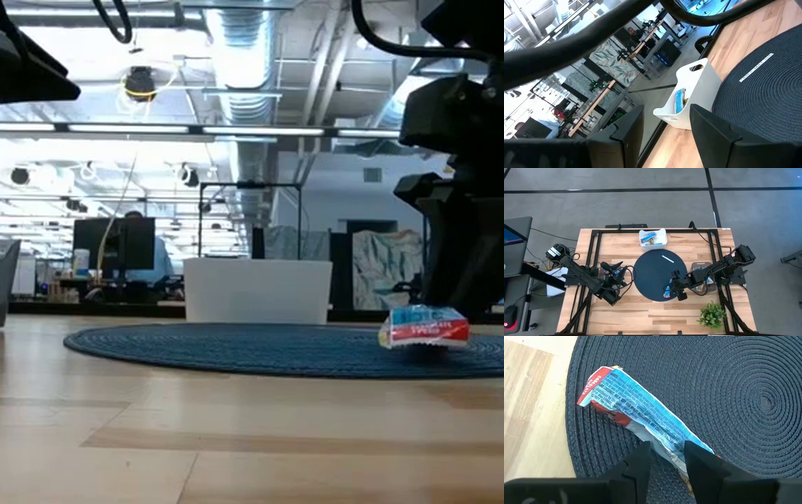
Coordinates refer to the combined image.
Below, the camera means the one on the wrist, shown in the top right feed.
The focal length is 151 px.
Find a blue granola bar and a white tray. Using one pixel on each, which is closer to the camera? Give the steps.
Blue granola bar: pixel (679, 100), depth ≈ 46.3 cm
White tray: pixel (691, 95), depth ≈ 35.5 cm
Compare the depths: 35.5 < 46.3
Closer to the camera: white tray
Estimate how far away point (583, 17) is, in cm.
390.0
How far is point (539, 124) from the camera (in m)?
2.538
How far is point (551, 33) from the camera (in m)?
3.593
